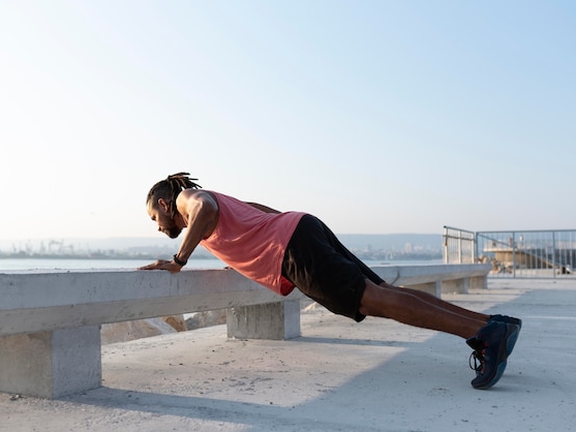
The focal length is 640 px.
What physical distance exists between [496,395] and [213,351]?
217cm

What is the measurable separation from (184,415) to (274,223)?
1.09 meters

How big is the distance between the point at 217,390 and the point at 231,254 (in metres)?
0.72

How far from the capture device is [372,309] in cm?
317

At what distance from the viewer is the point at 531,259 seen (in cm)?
1844

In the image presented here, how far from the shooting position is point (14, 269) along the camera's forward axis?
3518 millimetres

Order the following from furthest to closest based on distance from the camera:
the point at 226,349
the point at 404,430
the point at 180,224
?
1. the point at 226,349
2. the point at 180,224
3. the point at 404,430

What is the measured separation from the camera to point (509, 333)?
3259mm

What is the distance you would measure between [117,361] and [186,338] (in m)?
1.24

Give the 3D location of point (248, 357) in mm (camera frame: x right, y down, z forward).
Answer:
(-271, 973, 4433)

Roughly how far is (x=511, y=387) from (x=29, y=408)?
2.42 meters

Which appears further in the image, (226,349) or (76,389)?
(226,349)

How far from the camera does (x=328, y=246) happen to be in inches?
127

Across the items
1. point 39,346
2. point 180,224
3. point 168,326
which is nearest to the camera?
point 39,346

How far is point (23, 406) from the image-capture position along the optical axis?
303cm

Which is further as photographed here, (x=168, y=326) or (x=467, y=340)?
(x=168, y=326)

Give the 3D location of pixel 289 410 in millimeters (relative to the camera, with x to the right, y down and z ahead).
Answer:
(4, 870, 2872)

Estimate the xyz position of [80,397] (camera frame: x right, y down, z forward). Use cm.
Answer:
(-104, 91, 320)

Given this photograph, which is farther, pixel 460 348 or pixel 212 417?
pixel 460 348

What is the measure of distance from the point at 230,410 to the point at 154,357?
1.76 meters

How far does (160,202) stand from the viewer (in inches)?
148

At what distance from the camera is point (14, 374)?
10.8 feet

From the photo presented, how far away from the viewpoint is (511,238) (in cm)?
1685
